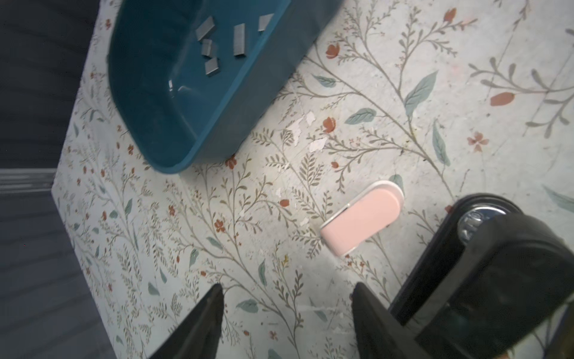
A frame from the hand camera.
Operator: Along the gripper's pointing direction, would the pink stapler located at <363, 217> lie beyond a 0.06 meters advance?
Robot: no
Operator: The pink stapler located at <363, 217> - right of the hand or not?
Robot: yes
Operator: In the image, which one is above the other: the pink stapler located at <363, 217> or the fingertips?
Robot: the pink stapler located at <363, 217>
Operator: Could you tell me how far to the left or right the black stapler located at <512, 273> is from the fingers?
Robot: 9.3 centimeters to the right
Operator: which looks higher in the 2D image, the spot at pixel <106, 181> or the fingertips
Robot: the spot at pixel <106, 181>
